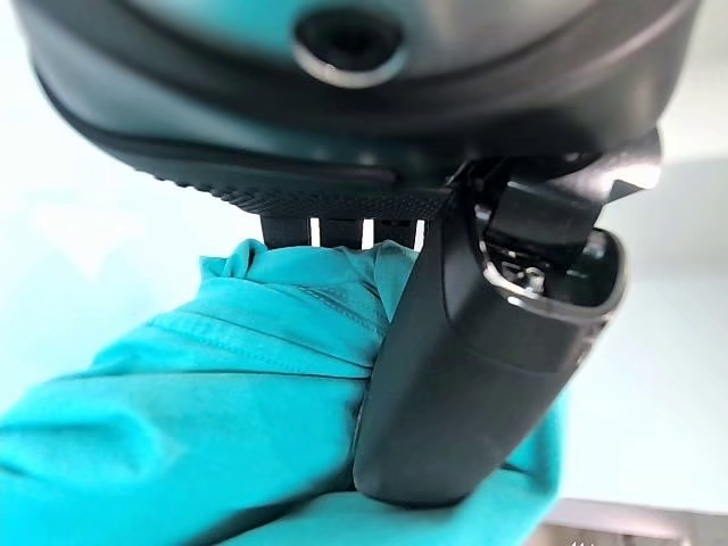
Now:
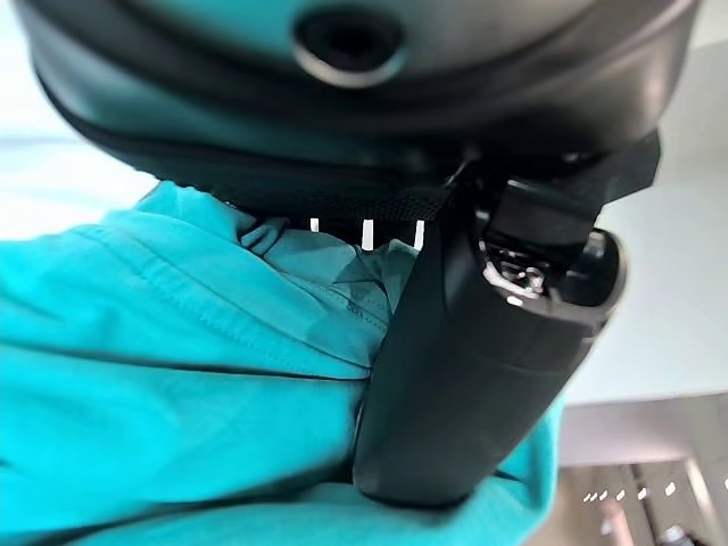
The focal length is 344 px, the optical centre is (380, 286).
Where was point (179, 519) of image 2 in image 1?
out of view
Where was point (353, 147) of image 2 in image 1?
on the gripper
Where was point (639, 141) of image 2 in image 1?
on the gripper
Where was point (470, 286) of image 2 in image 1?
on the gripper
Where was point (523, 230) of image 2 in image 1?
on the gripper
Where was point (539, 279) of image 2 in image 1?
on the gripper
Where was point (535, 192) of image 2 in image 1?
on the gripper
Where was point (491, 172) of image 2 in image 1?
on the gripper
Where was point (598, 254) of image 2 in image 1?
on the gripper
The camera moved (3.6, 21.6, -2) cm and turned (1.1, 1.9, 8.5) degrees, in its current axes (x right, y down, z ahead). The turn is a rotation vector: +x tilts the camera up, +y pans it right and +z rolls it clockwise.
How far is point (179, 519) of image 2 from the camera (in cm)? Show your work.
In image 1: out of view, so can't triangulate
Depth by eye ≈ 8.5 cm
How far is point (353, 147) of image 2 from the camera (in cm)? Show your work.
In image 1: it moves with the camera, so can't triangulate
Depth by eye ≈ 5.9 cm
